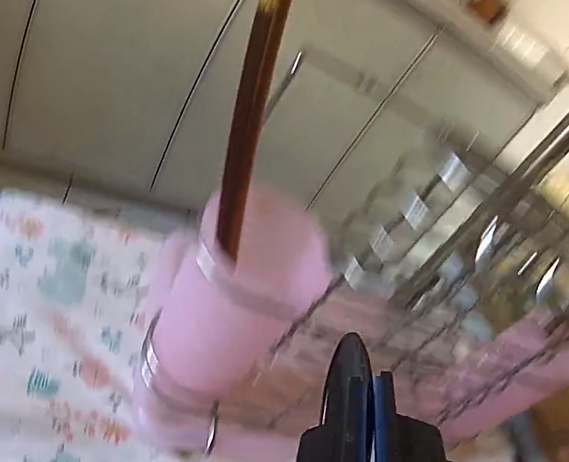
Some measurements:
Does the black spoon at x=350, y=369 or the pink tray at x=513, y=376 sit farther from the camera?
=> the pink tray
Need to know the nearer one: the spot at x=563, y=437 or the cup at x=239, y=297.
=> the cup at x=239, y=297
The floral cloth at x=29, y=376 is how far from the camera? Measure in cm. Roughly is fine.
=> 24 cm
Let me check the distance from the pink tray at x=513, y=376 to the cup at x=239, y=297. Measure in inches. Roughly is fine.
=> 8 in
